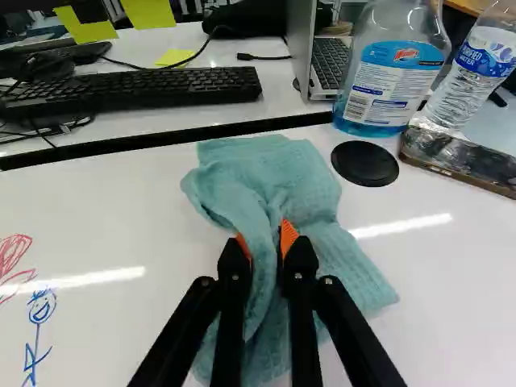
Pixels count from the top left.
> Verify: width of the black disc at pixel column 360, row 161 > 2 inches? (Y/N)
Y
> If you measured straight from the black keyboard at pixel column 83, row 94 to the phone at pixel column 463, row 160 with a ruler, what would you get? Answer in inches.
around 23.0 inches
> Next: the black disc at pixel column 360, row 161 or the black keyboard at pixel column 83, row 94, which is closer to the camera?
the black disc
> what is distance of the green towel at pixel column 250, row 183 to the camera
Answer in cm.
around 23.1 centimeters
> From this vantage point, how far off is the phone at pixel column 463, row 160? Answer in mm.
around 254 millimeters
